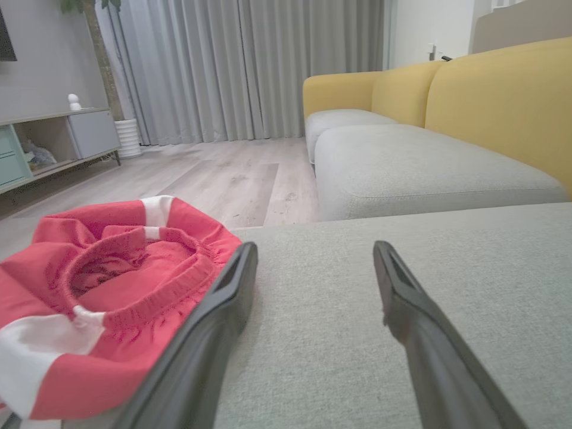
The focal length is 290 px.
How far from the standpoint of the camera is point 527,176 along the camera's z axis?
25.55 inches

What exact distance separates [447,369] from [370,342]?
165 mm

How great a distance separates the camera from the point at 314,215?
4.494 ft

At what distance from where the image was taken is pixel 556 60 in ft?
2.30

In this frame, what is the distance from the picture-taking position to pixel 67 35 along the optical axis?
267.1cm

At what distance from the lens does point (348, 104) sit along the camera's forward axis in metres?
2.73

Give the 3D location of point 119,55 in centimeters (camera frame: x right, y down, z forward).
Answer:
(-183.9, -176.8, 340.5)

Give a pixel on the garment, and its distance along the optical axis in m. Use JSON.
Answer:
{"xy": [111, 280], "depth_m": 0.236}

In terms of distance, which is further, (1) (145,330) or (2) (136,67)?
(2) (136,67)

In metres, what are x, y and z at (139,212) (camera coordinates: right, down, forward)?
(-0.151, -0.002, 0.314)

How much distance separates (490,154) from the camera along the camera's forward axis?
817 millimetres

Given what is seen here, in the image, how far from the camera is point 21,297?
0.18 metres

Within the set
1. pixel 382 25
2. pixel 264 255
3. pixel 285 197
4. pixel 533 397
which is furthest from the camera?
pixel 382 25

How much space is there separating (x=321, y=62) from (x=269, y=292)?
3.58 meters

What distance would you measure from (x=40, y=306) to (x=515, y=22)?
6.009 ft

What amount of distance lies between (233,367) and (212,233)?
15.7 cm

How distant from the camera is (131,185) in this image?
213.2 centimetres
